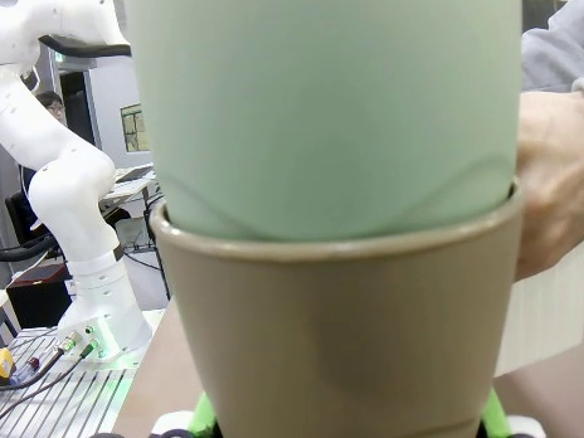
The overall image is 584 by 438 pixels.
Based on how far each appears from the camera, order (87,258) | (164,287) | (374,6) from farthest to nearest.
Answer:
(164,287) → (87,258) → (374,6)

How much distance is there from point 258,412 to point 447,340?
0.116 feet

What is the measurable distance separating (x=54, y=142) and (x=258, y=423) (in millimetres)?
824

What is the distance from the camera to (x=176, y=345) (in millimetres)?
596

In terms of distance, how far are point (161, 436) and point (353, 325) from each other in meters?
0.061

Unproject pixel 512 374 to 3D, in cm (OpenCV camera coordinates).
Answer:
(22.9, 16.2, 41.4)

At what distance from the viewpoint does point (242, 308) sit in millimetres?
68

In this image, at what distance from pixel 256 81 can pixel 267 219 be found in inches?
0.76

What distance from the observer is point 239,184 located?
0.209 feet

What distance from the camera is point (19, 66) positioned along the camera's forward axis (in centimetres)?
73.9

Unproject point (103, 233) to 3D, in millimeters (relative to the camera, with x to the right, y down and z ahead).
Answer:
(-352, 25, 797)

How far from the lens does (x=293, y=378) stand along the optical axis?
0.228ft

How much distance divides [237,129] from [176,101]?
1.1 centimetres

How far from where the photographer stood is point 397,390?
0.229ft

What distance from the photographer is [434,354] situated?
69 mm

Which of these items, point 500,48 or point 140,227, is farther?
point 140,227

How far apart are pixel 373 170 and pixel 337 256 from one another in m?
0.013

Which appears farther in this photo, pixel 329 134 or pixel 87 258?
pixel 87 258

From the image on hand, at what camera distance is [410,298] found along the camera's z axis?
64 mm

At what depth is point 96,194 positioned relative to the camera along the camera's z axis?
77.4cm

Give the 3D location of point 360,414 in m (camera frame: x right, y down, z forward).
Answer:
(0.011, 0.033, 0.071)

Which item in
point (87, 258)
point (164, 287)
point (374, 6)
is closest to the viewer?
point (374, 6)
